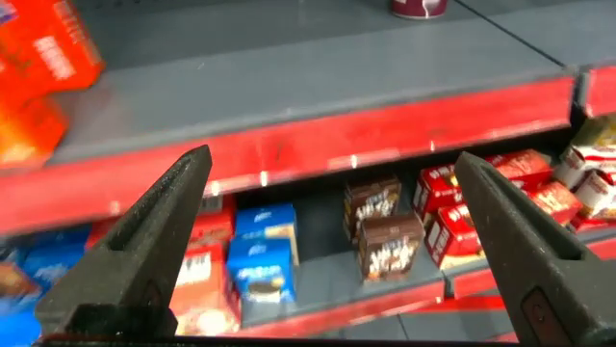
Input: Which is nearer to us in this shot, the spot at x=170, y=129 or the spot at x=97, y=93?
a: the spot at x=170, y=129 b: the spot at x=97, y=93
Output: a
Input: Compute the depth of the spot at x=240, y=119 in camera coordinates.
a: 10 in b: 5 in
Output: a
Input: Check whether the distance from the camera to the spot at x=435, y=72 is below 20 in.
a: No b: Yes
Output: b
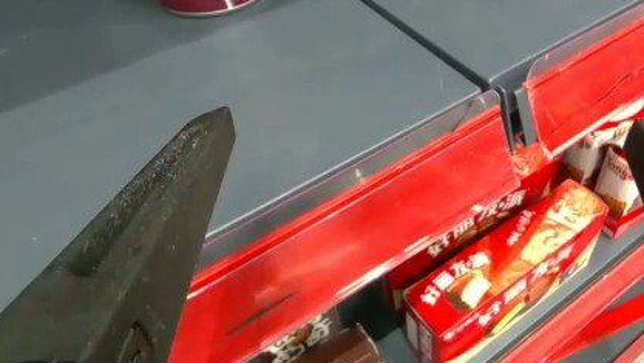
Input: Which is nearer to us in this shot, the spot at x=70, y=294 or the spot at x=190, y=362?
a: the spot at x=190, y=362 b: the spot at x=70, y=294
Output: b
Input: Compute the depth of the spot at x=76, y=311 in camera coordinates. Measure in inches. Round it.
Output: 3 in
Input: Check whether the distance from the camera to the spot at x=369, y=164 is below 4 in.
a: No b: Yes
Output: a
